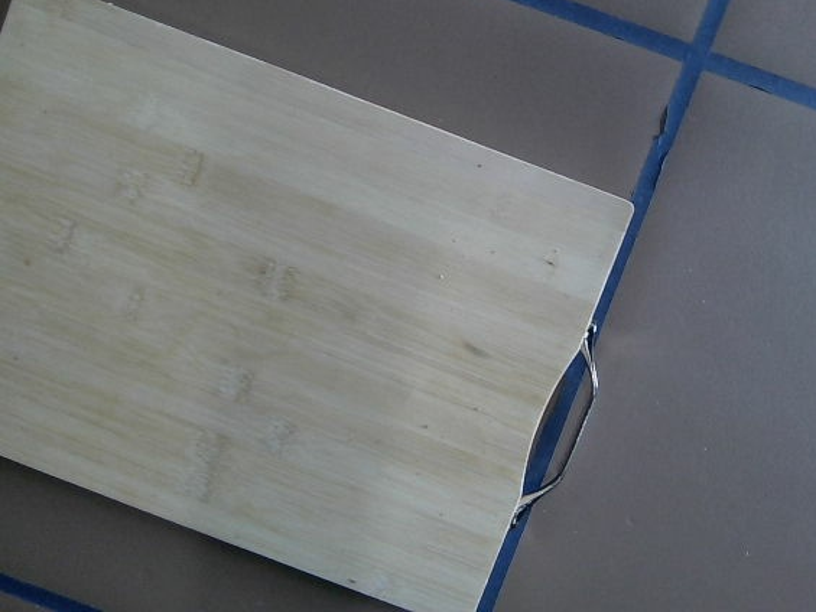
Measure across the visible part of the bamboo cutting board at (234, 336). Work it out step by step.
True size ≈ 24.1 cm
Endpoints: (165, 517), (329, 88)
Size in the image = √((329 - 165)² + (517 - 88)²) = 459 px
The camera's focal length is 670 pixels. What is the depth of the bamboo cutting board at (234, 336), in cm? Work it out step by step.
Depth = focal length × true size / size in the image = 670 × 24.1 / 459 = 35.2 cm
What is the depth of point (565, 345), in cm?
34.7
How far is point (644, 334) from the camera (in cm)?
35.6
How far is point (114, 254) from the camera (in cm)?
34.7
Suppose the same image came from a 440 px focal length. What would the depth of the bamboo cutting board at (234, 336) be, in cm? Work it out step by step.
Depth = focal length × true size / size in the image = 440 × 24.1 / 459 = 23.1 cm
